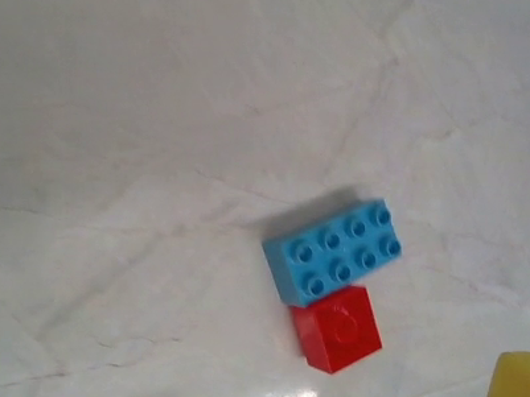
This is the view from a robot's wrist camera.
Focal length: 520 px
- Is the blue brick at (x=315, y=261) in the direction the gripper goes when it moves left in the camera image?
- No
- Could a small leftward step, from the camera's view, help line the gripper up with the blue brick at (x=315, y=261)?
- No
